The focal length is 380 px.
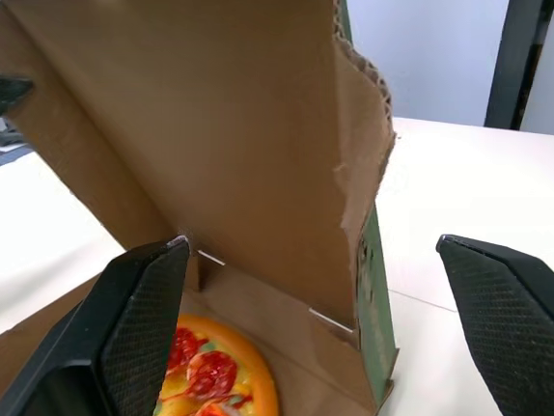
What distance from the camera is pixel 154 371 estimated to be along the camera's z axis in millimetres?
77

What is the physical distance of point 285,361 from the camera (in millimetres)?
261

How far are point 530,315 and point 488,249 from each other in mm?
19

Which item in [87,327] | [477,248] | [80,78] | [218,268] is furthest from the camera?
[218,268]

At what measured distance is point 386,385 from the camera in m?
0.23

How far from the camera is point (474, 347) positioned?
0.282ft

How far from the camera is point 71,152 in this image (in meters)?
0.25

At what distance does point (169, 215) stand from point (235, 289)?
7.7 cm

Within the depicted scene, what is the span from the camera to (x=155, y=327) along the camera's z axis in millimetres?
77

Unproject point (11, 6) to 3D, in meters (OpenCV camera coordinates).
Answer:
(-0.140, -0.106, 0.200)

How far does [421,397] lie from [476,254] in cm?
19.4

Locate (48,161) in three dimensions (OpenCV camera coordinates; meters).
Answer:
(-0.144, -0.029, 0.238)

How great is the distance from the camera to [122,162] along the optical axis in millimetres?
269

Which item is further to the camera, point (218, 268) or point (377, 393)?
point (218, 268)

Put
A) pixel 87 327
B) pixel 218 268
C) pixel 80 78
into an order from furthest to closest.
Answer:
pixel 218 268 → pixel 80 78 → pixel 87 327

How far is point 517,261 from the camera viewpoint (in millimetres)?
74

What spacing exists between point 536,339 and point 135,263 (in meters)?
0.08

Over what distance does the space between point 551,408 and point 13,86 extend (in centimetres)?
27.1

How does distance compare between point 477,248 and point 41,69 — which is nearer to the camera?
point 477,248

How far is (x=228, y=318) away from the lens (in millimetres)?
296

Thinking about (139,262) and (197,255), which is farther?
(197,255)

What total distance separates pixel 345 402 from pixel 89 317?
20.7 centimetres

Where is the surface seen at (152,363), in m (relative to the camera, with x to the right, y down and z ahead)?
(-0.025, 0.031, 0.076)
